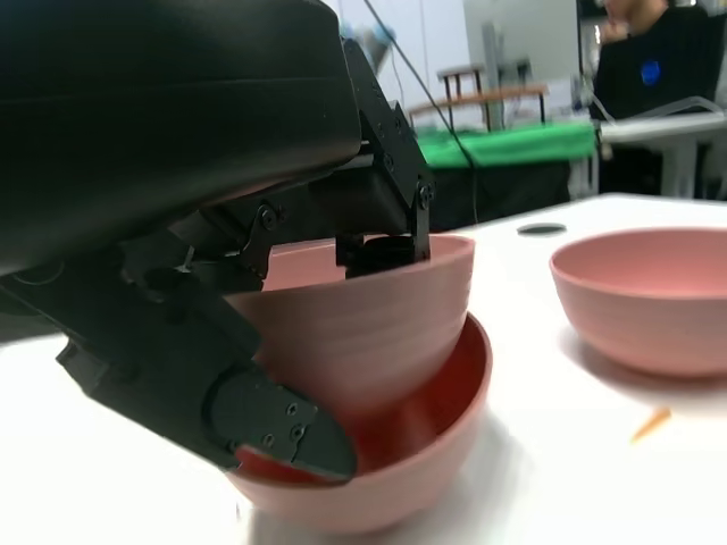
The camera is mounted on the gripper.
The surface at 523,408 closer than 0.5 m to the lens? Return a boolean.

True

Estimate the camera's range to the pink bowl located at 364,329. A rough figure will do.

Roughly 0.12 m

